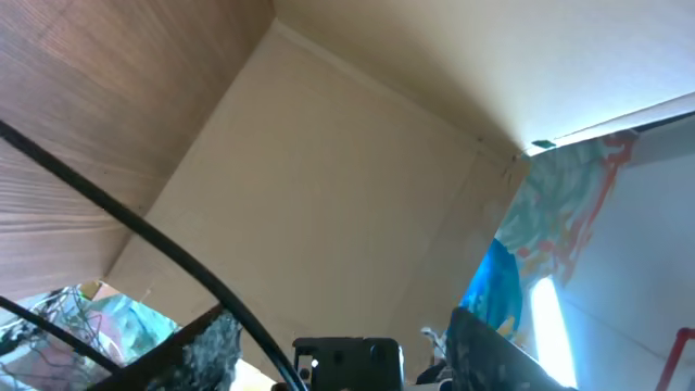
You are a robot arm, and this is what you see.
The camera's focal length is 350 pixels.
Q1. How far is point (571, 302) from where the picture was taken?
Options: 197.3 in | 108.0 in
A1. 108.0 in

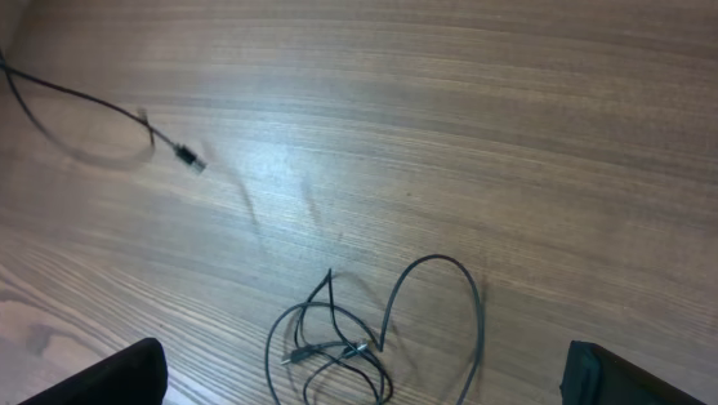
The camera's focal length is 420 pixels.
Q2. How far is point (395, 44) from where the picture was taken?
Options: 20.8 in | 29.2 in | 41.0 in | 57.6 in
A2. 20.8 in

